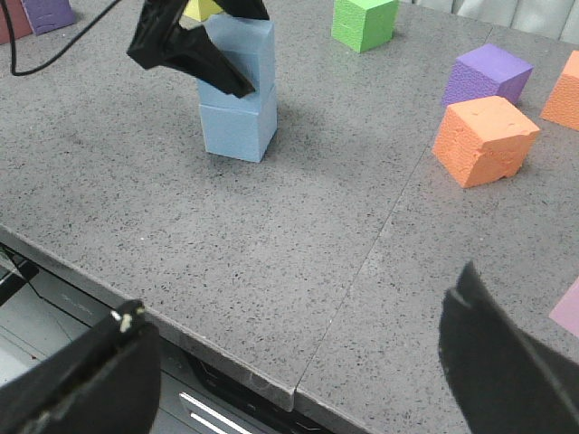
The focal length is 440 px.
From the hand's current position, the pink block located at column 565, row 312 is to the right.
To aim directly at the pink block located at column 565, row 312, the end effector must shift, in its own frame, down.
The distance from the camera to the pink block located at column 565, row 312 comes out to 33.6 centimeters.
